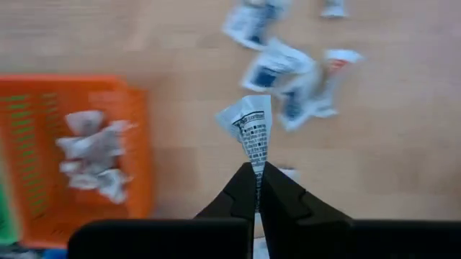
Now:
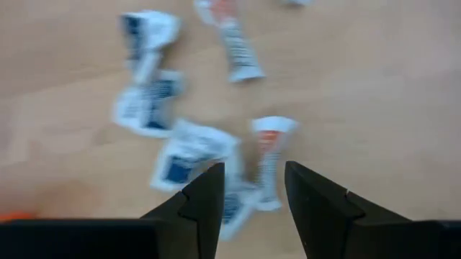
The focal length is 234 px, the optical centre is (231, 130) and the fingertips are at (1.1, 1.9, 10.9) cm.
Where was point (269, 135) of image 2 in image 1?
[338, 63]
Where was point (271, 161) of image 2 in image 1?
[334, 81]
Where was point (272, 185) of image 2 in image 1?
[330, 98]
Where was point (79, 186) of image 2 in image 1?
[181, 77]
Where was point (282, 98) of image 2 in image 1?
[356, 35]
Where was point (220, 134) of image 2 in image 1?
[302, 56]
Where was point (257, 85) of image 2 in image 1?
[339, 22]
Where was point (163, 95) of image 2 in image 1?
[266, 16]
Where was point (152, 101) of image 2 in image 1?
[260, 19]
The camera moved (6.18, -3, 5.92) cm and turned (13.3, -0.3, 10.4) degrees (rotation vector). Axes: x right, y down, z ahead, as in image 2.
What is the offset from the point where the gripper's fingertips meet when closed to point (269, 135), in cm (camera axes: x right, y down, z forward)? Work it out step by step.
In image 1: (338, 63)
Lens distortion: small
Corrected for the turn = (338, 63) rotated by (-13.3, 0.3, -10.4) degrees = (326, 101)
Shift in x = 326 - 269 = 57 px
Pixels from centre = 326 - 231 = 95 px
Depth = (focal length × move right - pixels from centre × move ahead) / shift = (234 × 6.18 - 95 × 5.92) / 57 = (1446.12 - 562.4) / 57 = 883.72 / 57 = 15.5 cm
Right of the camera = (x - centre x) × depth / focal length = (269 - 231) × 15.5 / 234 = 2.5 cm
Down from the camera = (y - centre y) × depth / focal length = (135 - 130) × 15.5 / 234 = 0.3 cm
From the fingertips = (right, down, depth) - fingertips = (2.5, 0.3, 15.5) - (1.1, 1.9, 10.9) = (1.4, -1.6, 4.6) cm
If I closed now, would that point be between the fingertips? no
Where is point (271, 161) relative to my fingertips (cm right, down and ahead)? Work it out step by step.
In image 1: (334, 81)
Lens distortion: small
Corrected for the turn = (334, 81) rotated by (-13.3, 0.3, -10.4) degrees = (327, 118)
Shift in x = 327 - 271 = 56 px
Pixels from centre = 327 - 231 = 96 px
Depth = (focal length × move right - pixels from centre × move ahead) / shift = (234 × 6.18 - 96 × 5.92) / 56 = (1446.12 - 568.32) / 56 = 877.8 / 56 = 15.7 cm
Right of the camera = (x - centre x) × depth / focal length = (271 - 231) × 15.7 / 234 = 2.7 cm
Down from the camera = (y - centre y) × depth / focal length = (161 - 130) × 15.7 / 234 = 2.1 cm
From the fingertips = (right, down, depth) - fingertips = (2.7, 2.1, 15.7) - (1.1, 1.9, 10.9) = (1.6, 0.2, 4.8) cm
If I closed now, would that point be between the fingertips? no
